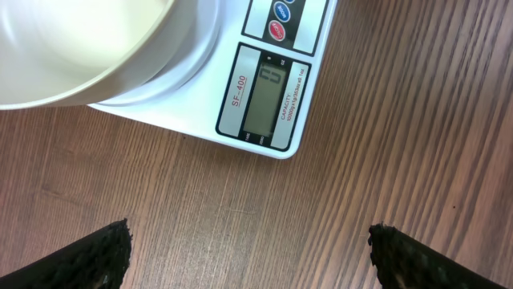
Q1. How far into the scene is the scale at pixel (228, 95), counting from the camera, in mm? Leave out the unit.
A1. 186

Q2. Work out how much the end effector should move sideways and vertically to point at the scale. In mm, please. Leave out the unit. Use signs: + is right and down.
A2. -20, -22

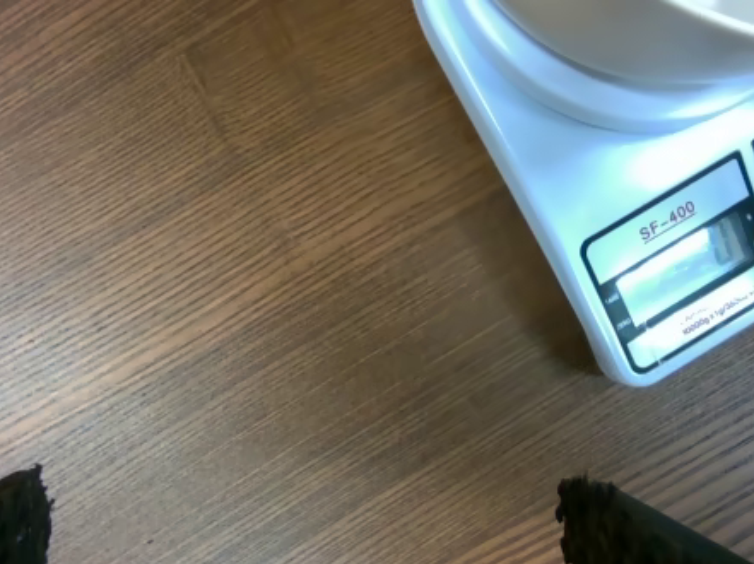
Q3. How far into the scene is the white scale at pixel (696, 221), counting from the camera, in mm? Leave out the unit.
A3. 195

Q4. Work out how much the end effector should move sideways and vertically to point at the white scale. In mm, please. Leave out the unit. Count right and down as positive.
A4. 134, -14

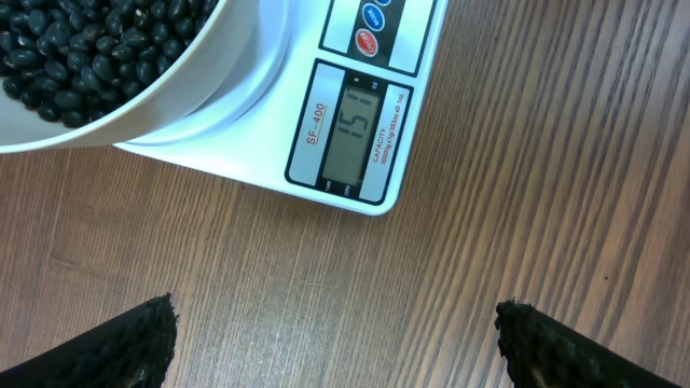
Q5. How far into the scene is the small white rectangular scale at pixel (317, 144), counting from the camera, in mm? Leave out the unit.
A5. 187

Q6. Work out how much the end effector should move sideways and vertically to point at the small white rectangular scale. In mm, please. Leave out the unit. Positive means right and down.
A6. -15, -14

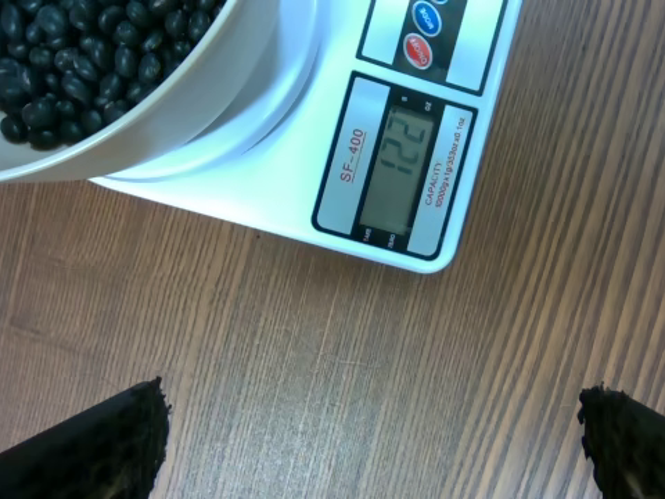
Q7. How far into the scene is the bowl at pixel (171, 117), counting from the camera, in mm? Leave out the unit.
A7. 117

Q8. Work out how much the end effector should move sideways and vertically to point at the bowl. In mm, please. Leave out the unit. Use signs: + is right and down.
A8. -56, -52

